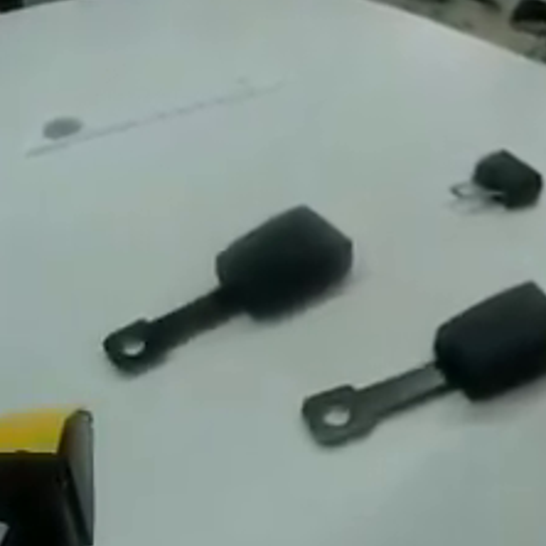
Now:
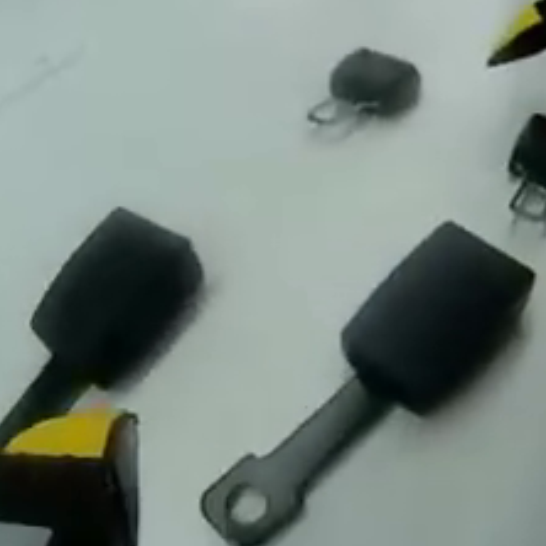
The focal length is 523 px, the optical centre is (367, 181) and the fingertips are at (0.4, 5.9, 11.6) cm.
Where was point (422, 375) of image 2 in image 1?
[482, 374]
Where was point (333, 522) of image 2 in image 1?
[391, 447]
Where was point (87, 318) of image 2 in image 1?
[263, 267]
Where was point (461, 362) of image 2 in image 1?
[511, 376]
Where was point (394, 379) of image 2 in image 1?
[462, 370]
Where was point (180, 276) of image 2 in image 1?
[337, 262]
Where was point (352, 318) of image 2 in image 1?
[447, 322]
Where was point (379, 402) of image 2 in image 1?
[446, 383]
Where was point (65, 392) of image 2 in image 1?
[222, 315]
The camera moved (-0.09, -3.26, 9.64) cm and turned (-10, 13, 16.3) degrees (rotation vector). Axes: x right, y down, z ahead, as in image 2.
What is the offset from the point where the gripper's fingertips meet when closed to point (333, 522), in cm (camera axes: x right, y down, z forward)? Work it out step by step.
Same point in image 1: (391, 447)
Lens distortion: too large to triangulate
Estimated depth ≈ 15.6 cm
Right of the camera ≈ -1.2 cm
Down from the camera ≈ 12.0 cm
From the fingertips = (right, down, depth) - fingertips = (-1.2, 12.0, 15.6) - (0.4, 5.9, 11.6) = (-1.6, 6.1, 4.0) cm
Between the fingers? no
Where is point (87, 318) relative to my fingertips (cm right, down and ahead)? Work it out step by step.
Same point in image 1: (263, 267)
Lens distortion: too large to triangulate
Estimated depth ≈ 19.0 cm
Right of the camera ≈ -11.7 cm
Down from the camera ≈ 5.7 cm
From the fingertips = (right, down, depth) - fingertips = (-11.7, 5.7, 19.0) - (0.4, 5.9, 11.6) = (-12.1, -0.2, 7.4) cm
Between the fingers? no
